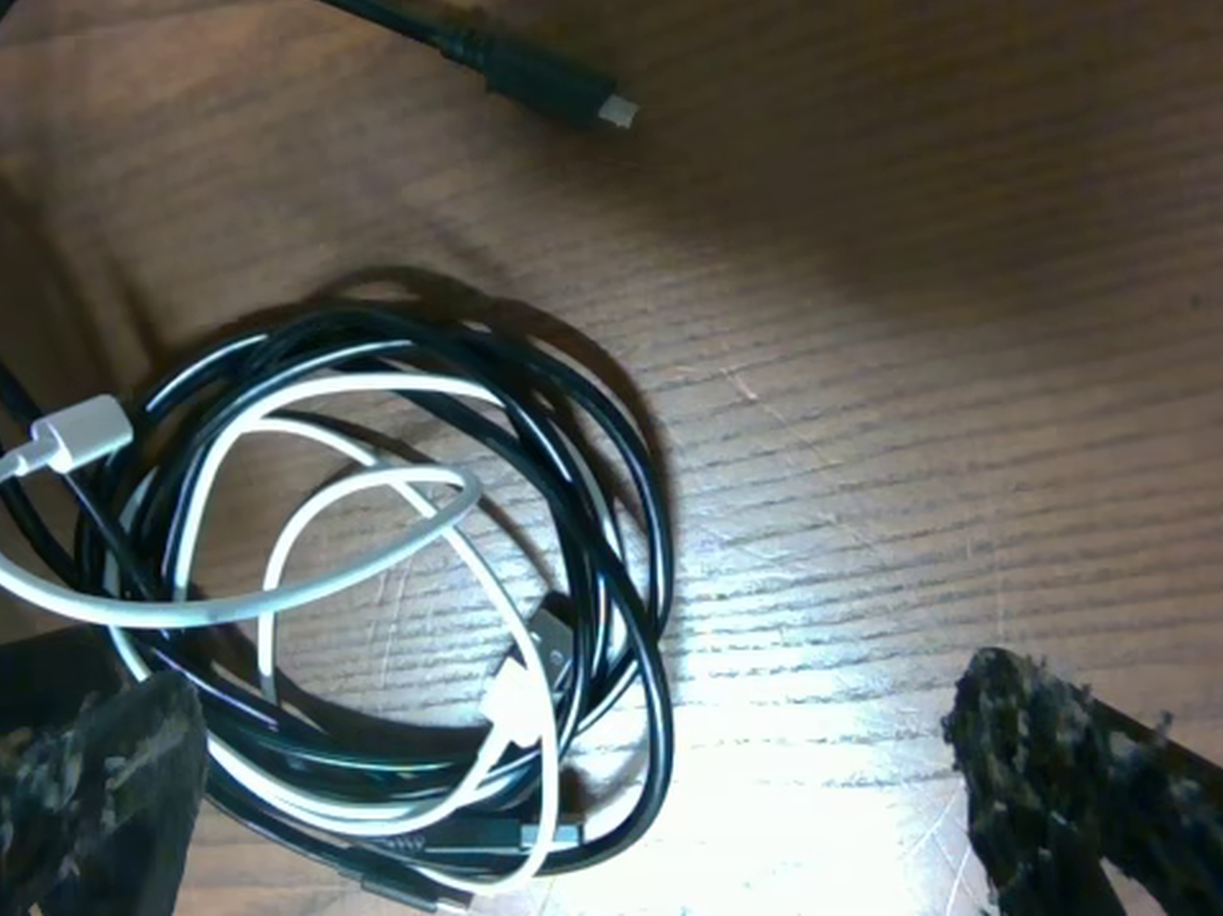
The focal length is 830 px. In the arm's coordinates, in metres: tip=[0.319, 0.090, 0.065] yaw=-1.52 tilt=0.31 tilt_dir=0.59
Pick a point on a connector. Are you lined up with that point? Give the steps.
Connector: at (533, 75)
Where the gripper would land: (617, 576)
Error right in the image: about -0.016 m
Error up in the image: about 0.093 m
Image right, in the arm's axes = (cos(yaw), sin(yaw)) = (cos(-1.52), sin(-1.52)) = (0.051, -0.999)
Image up, in the arm's axes = (-sin(yaw), cos(yaw)) = (0.999, 0.051)
Move = error right * image right + error up * image up = -0.016 * (0.051, -0.999) + 0.093 * (0.999, 0.051) = (0.092, 0.021) m
Goal = tip + move = (0.319, 0.090) + (0.092, 0.021) = (0.411, 0.111) m
Distance to move = sqrt(0.092^2 + 0.021^2) = 0.094 m
Lined up (within 0.02 m)? 0.094 >= 0.02, so no
